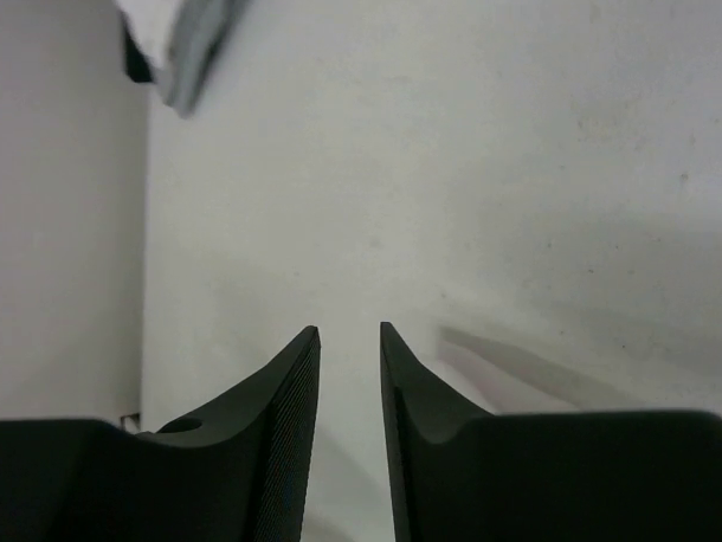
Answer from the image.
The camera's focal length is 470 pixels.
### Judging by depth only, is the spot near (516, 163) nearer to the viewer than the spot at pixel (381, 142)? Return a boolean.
true

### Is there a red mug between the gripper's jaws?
No, there is no red mug between the jaws.

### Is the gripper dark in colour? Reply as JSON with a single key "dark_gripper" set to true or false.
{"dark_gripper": true}

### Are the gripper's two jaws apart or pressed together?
The two jaws are apart, with a gap between them.

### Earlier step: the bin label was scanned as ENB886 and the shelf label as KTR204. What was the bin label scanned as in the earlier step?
The bin label was scanned as ENB886.

